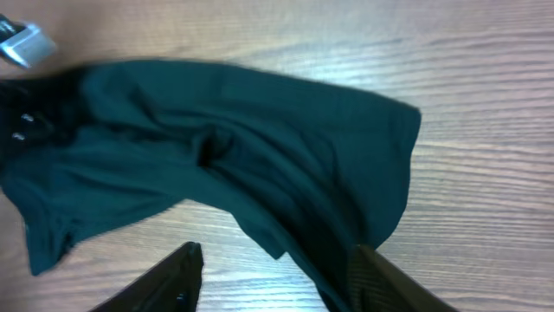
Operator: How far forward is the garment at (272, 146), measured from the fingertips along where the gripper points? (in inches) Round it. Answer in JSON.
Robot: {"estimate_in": 9}
